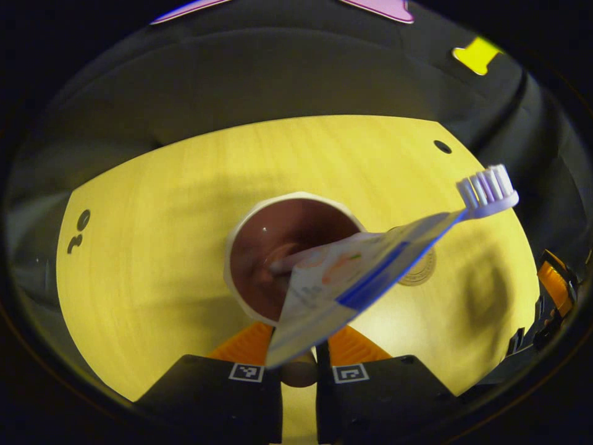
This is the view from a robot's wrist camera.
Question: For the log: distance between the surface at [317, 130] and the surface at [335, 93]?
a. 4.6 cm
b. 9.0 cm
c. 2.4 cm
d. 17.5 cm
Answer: b

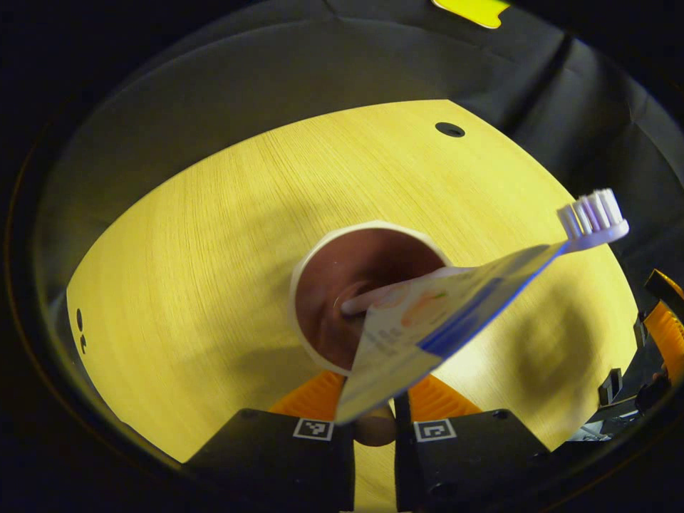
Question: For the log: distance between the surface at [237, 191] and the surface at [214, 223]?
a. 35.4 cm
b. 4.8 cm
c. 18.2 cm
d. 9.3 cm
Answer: b

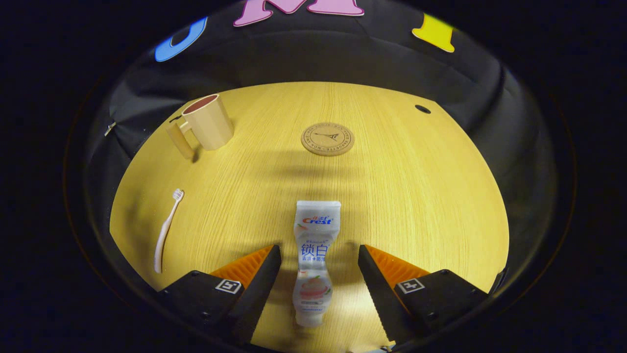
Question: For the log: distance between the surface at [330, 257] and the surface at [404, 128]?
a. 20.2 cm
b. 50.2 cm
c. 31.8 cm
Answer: c

